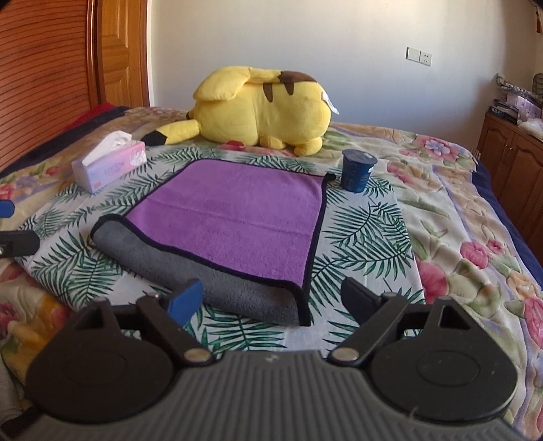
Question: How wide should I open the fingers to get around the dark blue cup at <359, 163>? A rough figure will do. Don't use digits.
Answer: fifty-five millimetres

